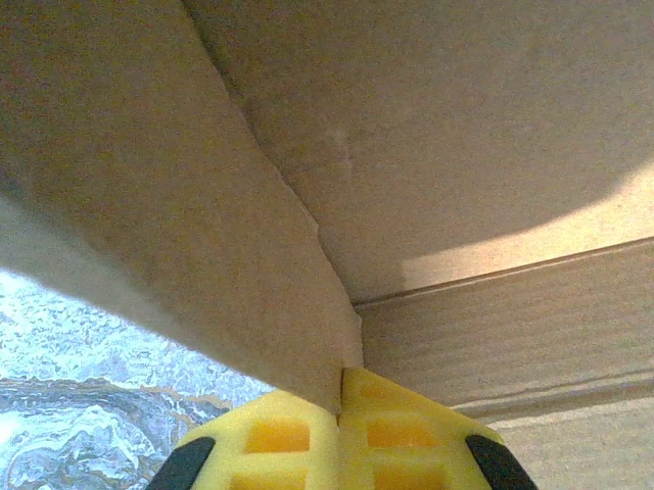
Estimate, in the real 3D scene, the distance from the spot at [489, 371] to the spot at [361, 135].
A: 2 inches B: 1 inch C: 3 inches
C
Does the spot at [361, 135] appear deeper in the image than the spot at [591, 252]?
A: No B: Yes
A
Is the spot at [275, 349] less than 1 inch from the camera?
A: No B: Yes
A
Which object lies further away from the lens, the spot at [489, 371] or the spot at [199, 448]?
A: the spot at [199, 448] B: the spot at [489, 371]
B
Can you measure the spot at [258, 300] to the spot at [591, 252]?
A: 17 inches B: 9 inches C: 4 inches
C
